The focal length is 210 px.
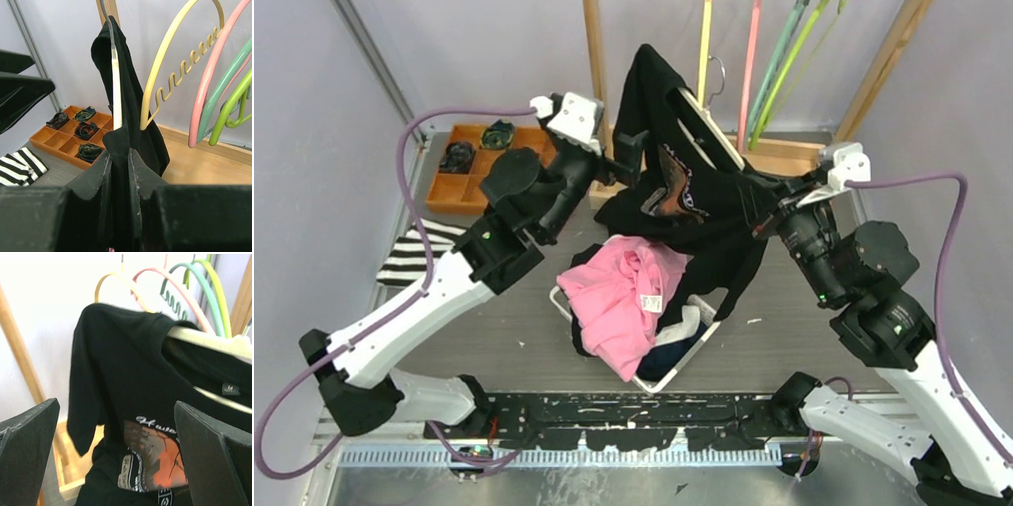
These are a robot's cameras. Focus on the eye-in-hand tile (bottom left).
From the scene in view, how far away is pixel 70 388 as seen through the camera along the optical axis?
322 mm

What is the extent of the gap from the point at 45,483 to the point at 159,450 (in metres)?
0.402

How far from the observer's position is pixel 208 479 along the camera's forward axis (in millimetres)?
95

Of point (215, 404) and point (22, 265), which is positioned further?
point (22, 265)

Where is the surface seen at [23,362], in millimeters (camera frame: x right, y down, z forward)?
(-177, -29, 348)

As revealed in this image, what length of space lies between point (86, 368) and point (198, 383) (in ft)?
0.484

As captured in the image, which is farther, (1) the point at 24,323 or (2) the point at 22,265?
(1) the point at 24,323

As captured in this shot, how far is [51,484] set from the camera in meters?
0.558

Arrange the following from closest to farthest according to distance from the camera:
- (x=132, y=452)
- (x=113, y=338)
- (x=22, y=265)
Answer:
(x=113, y=338) < (x=132, y=452) < (x=22, y=265)

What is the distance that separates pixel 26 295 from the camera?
48.5 cm

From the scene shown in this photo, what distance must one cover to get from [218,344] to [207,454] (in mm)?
119

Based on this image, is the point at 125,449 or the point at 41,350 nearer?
the point at 125,449

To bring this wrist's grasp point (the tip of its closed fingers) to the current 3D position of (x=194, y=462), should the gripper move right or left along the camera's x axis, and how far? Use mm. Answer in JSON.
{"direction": "right", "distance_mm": 44}

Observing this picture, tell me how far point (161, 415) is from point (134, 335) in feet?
0.388

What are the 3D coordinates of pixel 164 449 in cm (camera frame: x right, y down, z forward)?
(5.9, 10.9, 32.2)

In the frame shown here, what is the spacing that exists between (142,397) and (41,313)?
39.8 cm

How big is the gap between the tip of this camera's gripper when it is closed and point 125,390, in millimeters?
138

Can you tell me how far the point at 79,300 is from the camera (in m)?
0.559

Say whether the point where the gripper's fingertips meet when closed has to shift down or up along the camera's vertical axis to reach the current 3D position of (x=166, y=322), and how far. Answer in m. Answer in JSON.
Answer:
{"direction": "up", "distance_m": 0.072}

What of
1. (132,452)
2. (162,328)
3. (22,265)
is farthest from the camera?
(22,265)

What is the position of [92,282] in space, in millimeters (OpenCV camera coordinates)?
(-90, -263, 552)

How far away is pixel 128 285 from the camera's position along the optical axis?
326mm

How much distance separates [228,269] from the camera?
2.209ft

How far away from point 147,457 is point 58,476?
0.298 m

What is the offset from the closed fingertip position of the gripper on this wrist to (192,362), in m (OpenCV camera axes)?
(0.075, -0.036, 0.064)

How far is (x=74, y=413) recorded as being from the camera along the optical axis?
1.110ft

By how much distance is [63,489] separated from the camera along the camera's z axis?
0.498 meters
